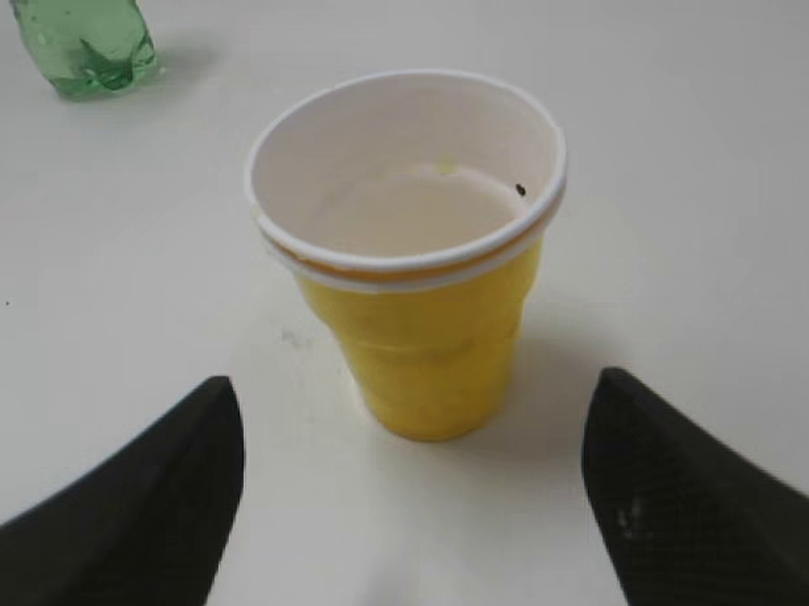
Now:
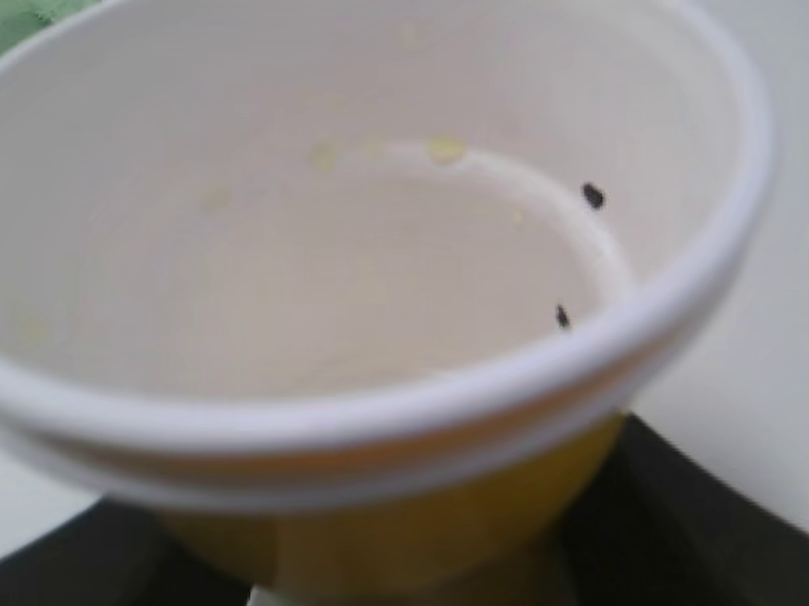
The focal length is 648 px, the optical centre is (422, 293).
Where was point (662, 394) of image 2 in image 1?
[563, 304]
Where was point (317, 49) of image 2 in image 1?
[395, 121]
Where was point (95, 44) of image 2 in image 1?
[309, 122]
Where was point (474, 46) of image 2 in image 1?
[468, 122]
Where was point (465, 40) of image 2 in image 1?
[464, 119]
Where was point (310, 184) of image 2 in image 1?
[384, 185]
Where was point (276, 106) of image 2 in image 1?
[373, 147]
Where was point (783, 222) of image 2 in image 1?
[636, 211]
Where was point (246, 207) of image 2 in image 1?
[355, 195]
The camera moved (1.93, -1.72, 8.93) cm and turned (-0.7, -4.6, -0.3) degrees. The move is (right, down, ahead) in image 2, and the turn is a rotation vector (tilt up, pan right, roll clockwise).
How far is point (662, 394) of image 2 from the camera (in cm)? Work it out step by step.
In image 1: (563, 304)
Lens distortion: small
Without the rotation = (563, 304) rotated by (0.7, 4.6, 0.3) degrees = (619, 297)
Disparity in y = 297 - 394 = -97 px
Pixels from centre = 297 - 293 = 4 px
Depth = (focal length * move down - pixels from centre * move ahead) / disparity = (648 * (-1.72) - 4 * 8.93) / (-97) = (-1114.56 - 35.72) / (-97) = -1150.28 / (-97) = 11.9 cm
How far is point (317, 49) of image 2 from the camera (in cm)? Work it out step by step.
In image 1: (395, 121)
Lens distortion: small
Without the rotation = (395, 121) rotated by (0.7, 4.6, 0.3) degrees = (448, 113)
Disparity in x = 448 - 317 = 131 px
Pixels from centre = 448 - 422 = 26 px
Depth = (focal length * move right - pixels from centre * move ahead) / disparity = (648 * 1.93 - 26 * 8.93) / 131 = (1250.64 - 232.18) / 131 = 1018.46 / 131 = 7.8 cm
